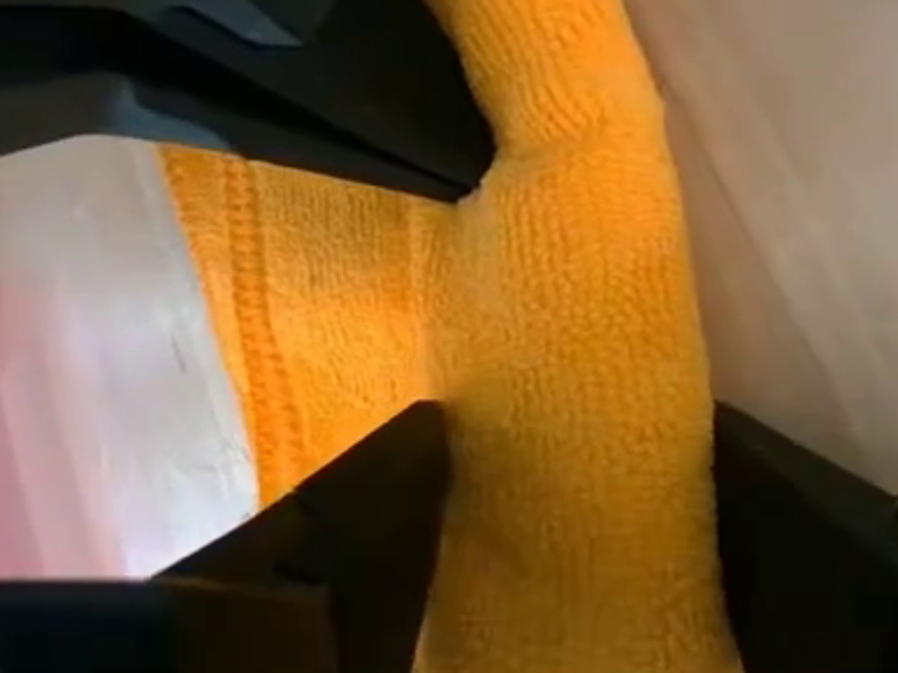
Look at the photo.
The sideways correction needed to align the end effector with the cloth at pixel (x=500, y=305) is 0.4 inches to the left.
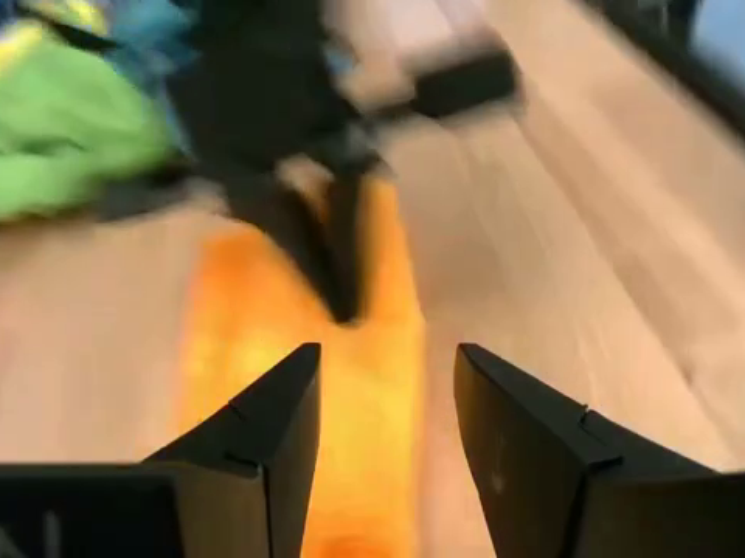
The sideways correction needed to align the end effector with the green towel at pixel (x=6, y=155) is 11.0 inches to the left.
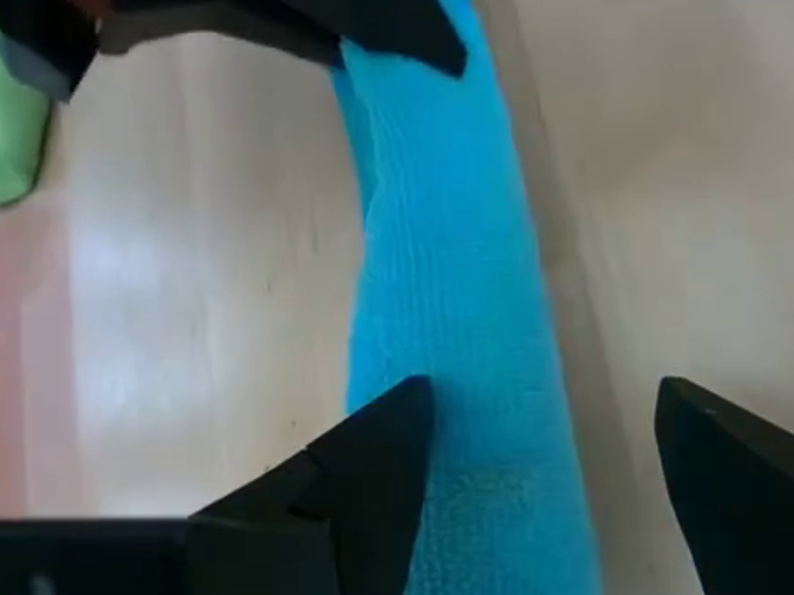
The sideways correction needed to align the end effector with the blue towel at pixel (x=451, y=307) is 0.7 inches to the left.
